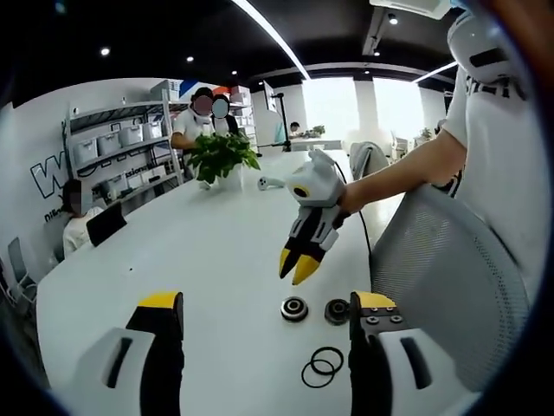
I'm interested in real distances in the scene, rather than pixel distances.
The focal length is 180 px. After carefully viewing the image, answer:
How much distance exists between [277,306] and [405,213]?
29.3 cm

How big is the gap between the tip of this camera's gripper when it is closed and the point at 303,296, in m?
0.207

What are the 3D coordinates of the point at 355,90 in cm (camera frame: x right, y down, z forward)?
(251.0, -365.5, 429.1)

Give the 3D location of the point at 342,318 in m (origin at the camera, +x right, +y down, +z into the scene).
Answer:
(0.103, 0.160, 0.224)

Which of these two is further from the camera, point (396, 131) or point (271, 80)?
point (271, 80)

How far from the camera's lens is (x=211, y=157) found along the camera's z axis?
81.6cm

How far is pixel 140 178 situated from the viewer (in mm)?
2020

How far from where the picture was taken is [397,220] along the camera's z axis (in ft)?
0.994

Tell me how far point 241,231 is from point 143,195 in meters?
2.622

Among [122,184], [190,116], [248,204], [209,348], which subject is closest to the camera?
[209,348]

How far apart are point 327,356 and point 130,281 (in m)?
0.486

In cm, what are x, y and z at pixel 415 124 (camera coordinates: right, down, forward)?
(445.0, -268.3, 392.0)

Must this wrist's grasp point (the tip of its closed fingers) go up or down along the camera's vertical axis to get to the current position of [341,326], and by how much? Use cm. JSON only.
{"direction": "down", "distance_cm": 11.7}

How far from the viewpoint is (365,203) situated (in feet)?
1.029

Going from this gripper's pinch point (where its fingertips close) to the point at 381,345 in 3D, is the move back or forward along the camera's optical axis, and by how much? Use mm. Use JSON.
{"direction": "back", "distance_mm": 66}

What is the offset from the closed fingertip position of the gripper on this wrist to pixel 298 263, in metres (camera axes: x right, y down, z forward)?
(0.034, 0.020, 0.147)

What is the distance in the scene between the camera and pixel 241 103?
13.003ft

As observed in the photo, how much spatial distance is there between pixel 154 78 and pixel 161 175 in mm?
1922

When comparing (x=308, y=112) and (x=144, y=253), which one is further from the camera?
(x=308, y=112)

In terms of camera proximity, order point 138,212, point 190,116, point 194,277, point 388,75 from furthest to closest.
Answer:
1. point 388,75
2. point 190,116
3. point 138,212
4. point 194,277

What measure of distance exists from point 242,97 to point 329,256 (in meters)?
4.671

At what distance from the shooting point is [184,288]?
336 millimetres

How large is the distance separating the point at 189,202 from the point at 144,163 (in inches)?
91.28

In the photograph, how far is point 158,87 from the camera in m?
1.959

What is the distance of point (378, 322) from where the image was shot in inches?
2.64

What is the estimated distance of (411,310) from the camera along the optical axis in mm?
180

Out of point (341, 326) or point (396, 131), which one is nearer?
point (341, 326)
